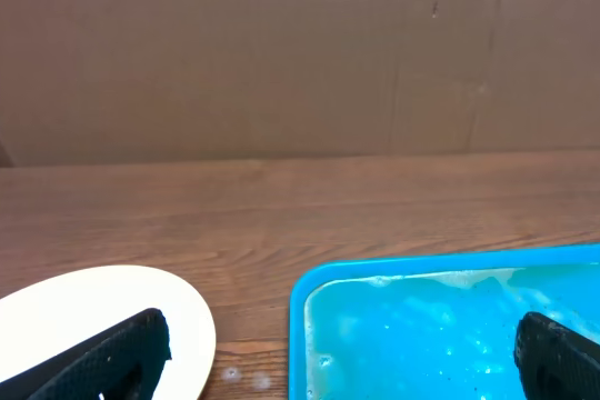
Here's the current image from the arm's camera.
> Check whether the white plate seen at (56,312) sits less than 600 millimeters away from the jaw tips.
Yes
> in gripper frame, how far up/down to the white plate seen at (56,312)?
139 millimeters down
